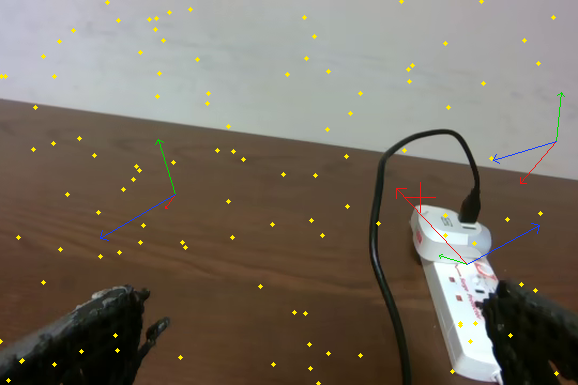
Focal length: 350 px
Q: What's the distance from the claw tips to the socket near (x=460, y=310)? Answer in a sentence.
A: Measured from the fingertips, the socket near (x=460, y=310) is 24.2cm away.
